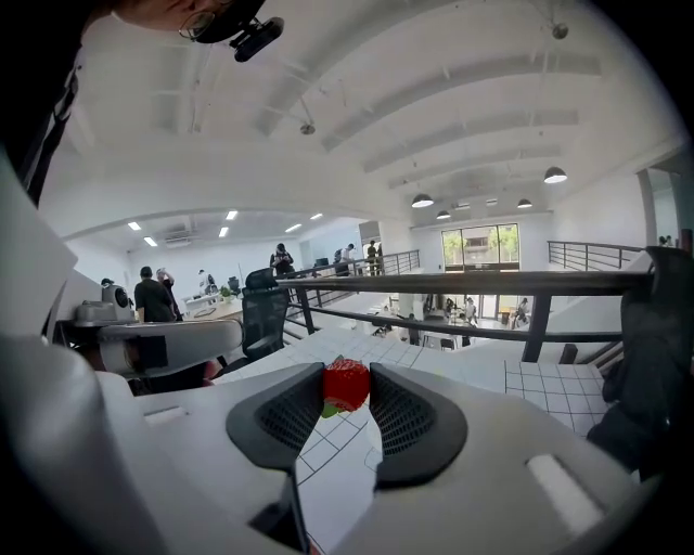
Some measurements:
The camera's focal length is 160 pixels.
farther of the point at 356,351 and the strawberry at 345,385:
the point at 356,351
distance from camera to the point at 322,170:
3.2 metres
depth difference (the point at 358,300 farther than the point at 279,197):
1.4 metres
dist the strawberry at 345,385 to the point at 259,177:
3.3 metres
the point at 259,177 distance from lens:
2.3 metres
depth of the point at 248,157:
2.1 metres
the point at 268,155 observed depth:
2.4 metres
Distance (the point at 356,351, the point at 279,197):
3.0 metres
